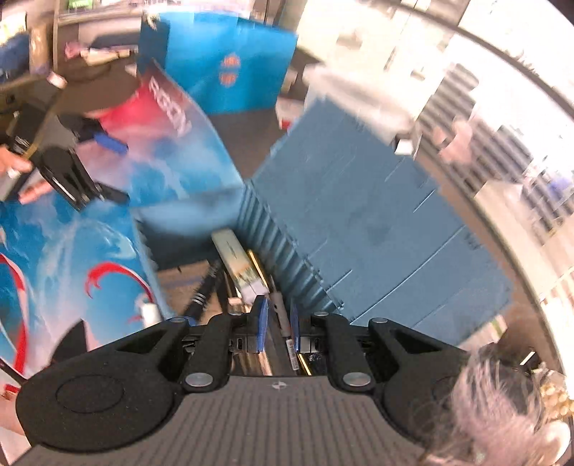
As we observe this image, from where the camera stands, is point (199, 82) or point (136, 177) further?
point (199, 82)

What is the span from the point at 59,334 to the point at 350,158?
0.992 ft

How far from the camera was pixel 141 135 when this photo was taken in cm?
39.3

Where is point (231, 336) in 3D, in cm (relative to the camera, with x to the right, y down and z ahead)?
(-1.5, 3.2, 8.3)

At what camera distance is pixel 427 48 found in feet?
2.628

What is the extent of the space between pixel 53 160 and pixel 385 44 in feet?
3.579

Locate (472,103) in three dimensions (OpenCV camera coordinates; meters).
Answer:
(0.978, -0.674, 0.940)

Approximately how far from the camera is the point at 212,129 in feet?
1.291

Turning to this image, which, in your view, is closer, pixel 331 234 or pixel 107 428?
pixel 107 428

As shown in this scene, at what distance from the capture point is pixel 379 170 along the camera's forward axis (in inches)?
6.58

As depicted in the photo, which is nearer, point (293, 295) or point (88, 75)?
point (293, 295)

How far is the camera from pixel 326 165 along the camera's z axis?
0.629ft

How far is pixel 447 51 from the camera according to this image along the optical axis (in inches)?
32.55

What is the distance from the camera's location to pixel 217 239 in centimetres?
26.0

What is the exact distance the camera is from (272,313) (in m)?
0.227

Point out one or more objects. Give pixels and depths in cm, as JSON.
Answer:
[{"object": "pen-like stick", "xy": [279, 312], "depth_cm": 22.8}, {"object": "blue crate", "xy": [265, 229], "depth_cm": 23.9}]

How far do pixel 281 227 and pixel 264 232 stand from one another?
29mm

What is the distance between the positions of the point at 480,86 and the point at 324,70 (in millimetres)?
1160
